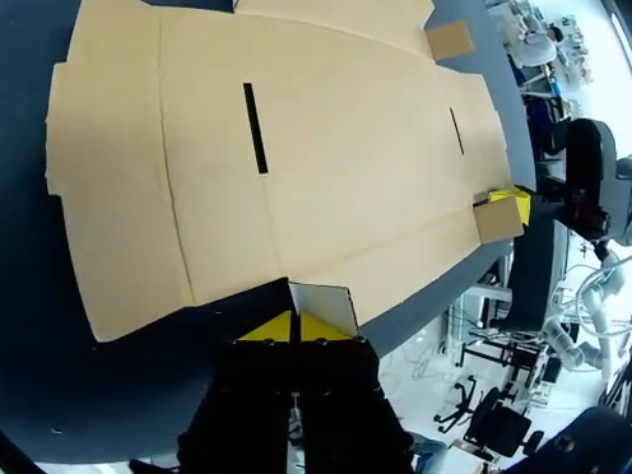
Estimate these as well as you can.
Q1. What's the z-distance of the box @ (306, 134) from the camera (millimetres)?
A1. 124 millimetres.

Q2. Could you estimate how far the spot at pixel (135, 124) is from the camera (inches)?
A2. 3.0 inches.

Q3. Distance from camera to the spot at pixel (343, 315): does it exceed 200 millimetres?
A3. No.

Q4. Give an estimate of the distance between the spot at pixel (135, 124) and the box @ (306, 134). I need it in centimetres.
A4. 7.9 centimetres.

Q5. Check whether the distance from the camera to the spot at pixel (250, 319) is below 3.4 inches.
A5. No.

